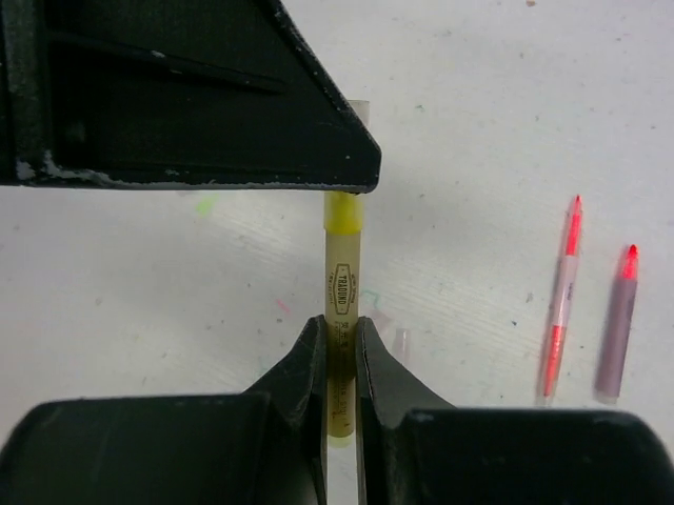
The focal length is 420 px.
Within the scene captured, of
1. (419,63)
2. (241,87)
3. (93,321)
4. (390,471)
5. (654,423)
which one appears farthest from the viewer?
(419,63)

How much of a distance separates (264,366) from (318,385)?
194 millimetres

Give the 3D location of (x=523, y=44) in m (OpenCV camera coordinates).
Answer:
(0.138, -0.166, 0.316)

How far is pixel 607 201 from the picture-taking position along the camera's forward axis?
28.7cm

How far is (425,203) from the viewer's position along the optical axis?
0.969 feet

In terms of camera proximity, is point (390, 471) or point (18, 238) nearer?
point (390, 471)

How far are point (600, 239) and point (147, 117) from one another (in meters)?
0.295

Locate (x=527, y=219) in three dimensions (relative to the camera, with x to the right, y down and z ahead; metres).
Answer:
(0.127, -0.028, 0.288)

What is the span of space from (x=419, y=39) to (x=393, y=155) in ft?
0.331

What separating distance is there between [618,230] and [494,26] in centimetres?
18.2

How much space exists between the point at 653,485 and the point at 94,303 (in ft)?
1.104

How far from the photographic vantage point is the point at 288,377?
0.314ft

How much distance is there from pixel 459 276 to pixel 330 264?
0.578 feet

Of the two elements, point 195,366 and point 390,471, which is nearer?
point 390,471

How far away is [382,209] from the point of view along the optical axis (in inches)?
11.68

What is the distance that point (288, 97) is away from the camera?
3.84 inches

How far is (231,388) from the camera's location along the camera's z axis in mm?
278

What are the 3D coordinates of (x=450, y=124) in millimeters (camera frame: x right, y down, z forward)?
(78, -100, 307)

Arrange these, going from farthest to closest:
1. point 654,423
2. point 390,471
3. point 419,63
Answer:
point 419,63 > point 654,423 > point 390,471

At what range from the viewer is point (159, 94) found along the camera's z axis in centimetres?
7.9

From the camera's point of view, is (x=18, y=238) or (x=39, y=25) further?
(x=18, y=238)

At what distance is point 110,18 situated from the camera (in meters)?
0.069

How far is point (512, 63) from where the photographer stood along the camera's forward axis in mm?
314
